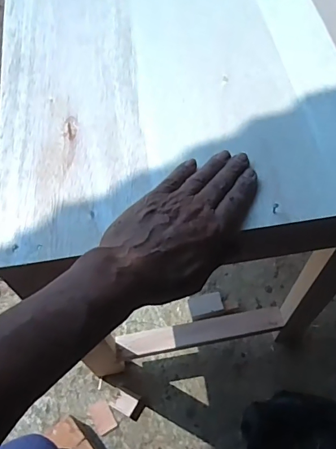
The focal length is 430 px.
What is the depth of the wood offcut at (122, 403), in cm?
76.0
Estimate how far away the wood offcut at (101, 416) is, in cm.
75.7
